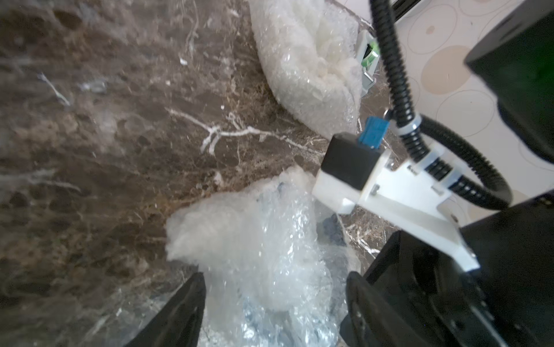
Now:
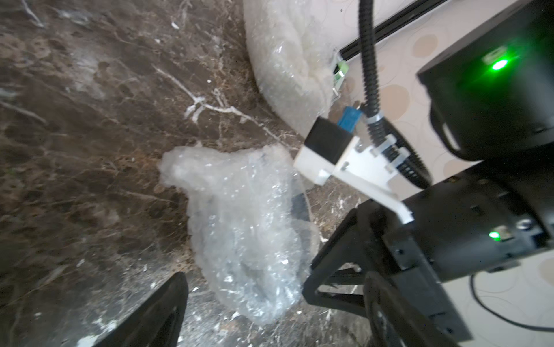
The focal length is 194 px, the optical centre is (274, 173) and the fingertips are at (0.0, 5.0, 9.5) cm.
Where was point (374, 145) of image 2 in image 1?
[413, 160]
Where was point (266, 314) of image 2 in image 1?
out of view
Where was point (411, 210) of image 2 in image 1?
[475, 251]
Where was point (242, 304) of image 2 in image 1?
out of view
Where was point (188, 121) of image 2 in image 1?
[205, 154]
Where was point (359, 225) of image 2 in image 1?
[401, 266]
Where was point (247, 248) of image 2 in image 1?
[267, 294]
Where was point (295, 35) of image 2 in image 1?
[305, 35]
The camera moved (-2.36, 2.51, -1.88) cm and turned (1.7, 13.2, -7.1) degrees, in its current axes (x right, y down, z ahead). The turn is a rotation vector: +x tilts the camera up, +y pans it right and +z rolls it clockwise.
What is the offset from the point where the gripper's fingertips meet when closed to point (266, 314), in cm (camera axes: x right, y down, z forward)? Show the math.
Same point in image 1: out of view, so can't triangulate
Estimated depth ≈ 14.1 cm
Right of the camera ≈ -0.6 cm
Down from the camera ≈ 9.6 cm
From the fingertips = (right, down, depth) - fingertips = (-0.6, 9.6, 14.1) - (0.0, 5.0, 9.5) = (-0.6, 4.6, 4.6) cm
Between the fingers? no
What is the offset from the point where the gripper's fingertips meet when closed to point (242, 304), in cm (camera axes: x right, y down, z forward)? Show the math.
Same point in image 1: out of view, so can't triangulate
Estimated depth ≈ 13.4 cm
Right of the camera ≈ -2.2 cm
Down from the camera ≈ 8.5 cm
From the fingertips = (right, down, depth) - fingertips = (-2.2, 8.5, 13.4) - (0.0, 5.0, 9.5) = (-2.2, 3.5, 3.9) cm
Between the fingers? no
